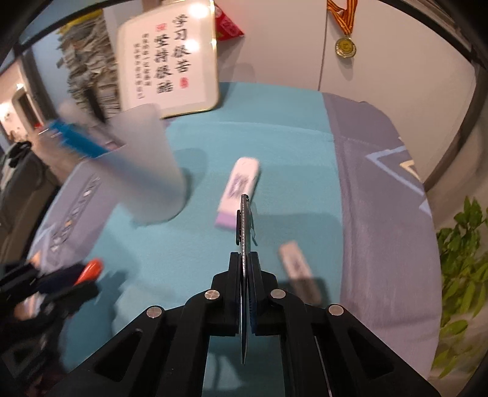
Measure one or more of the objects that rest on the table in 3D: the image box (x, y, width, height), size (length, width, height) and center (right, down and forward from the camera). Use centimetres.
1. white eraser: [215, 157, 44, 72]; [7.2, 2.5, 1.9]; [-0.4, -0.5, 17.5] cm

